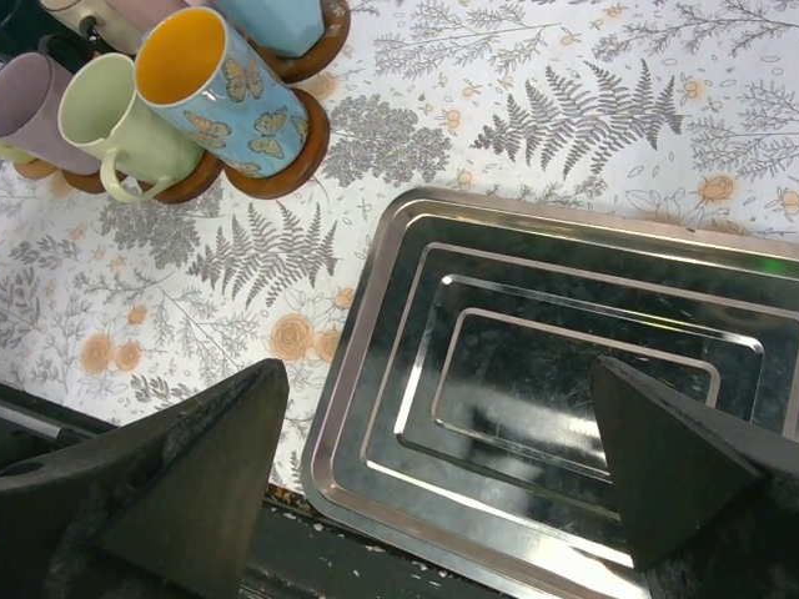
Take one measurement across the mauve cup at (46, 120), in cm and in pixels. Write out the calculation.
Physical size ≈ 8.4 cm
Opposite edges: (31, 154), (69, 73)
Apparent size = √((69 − 31)² + (154 − 73)²) = 89 px
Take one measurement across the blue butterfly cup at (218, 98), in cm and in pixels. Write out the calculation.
Physical size ≈ 7.8 cm
Opposite edges: (186, 131), (260, 57)
Apparent size = √((260 − 186)² + (131 − 57)²) = 105 px
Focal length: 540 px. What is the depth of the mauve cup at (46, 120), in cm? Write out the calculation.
Depth = focal length × physical size ÷ apparent size = 540 × 8.4 ÷ 89 = 51.0 cm
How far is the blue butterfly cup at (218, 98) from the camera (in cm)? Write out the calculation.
Depth = focal length × physical size ÷ apparent size = 540 × 7.8 ÷ 105 = 40.1 cm
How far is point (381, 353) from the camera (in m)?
0.415
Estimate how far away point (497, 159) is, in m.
0.428
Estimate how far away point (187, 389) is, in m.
0.467
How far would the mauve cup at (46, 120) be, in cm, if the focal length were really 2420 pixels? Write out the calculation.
Depth = focal length × physical size ÷ apparent size = 2420 × 8.4 ÷ 89 = 228.4 cm
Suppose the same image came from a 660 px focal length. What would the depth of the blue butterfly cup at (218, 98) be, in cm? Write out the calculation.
Depth = focal length × physical size ÷ apparent size = 660 × 7.8 ÷ 105 = 49.0 cm
